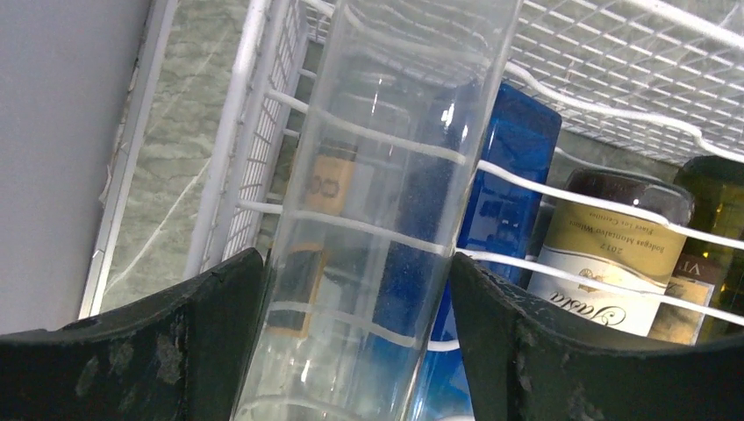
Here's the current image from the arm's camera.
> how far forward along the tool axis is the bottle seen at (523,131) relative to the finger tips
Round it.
9 cm forward.
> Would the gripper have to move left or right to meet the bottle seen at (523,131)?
Easy: right.
